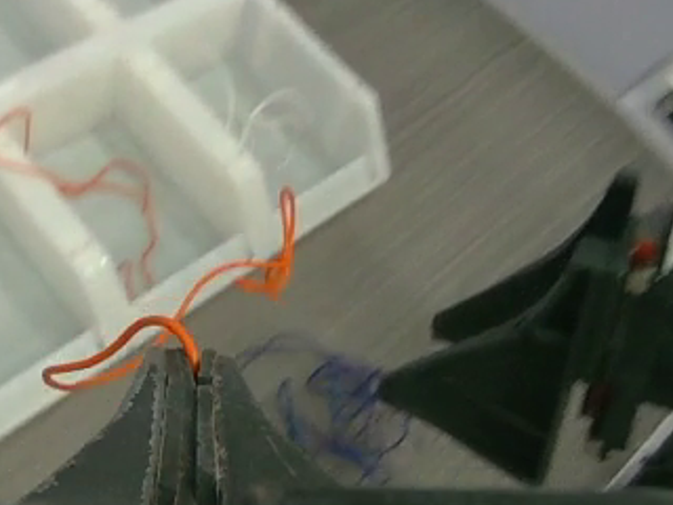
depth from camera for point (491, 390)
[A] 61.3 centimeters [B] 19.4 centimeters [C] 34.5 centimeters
[C]
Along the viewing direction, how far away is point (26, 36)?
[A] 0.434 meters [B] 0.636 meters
[B]
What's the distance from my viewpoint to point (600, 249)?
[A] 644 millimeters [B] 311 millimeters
[B]
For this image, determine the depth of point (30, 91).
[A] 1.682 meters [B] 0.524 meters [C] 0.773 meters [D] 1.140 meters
[B]
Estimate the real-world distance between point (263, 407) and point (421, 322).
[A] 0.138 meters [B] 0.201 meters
[A]
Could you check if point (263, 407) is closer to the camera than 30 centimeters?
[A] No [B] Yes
[A]
